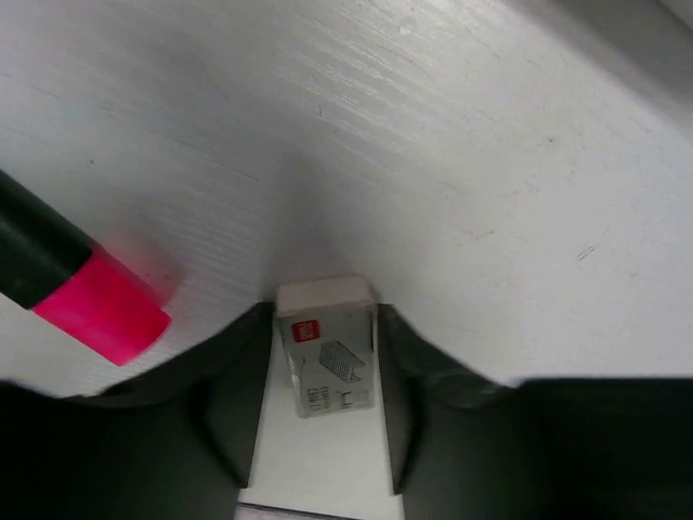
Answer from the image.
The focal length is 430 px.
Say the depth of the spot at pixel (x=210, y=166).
~0.12 metres
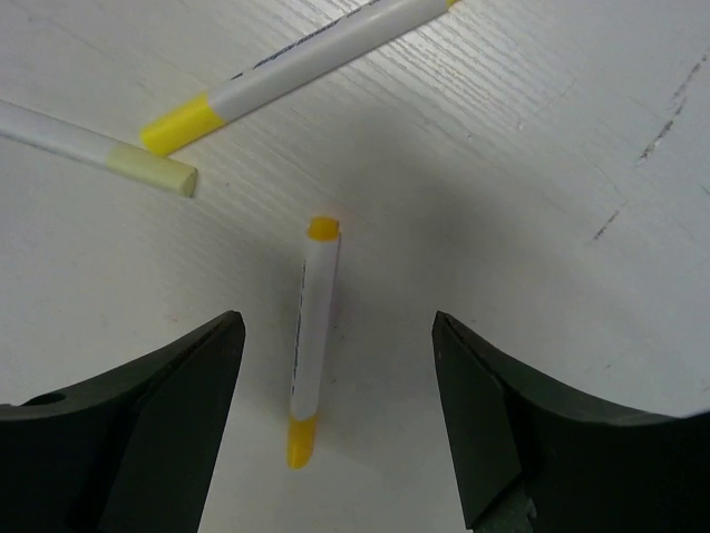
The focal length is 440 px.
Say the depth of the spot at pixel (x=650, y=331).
~0.18 metres
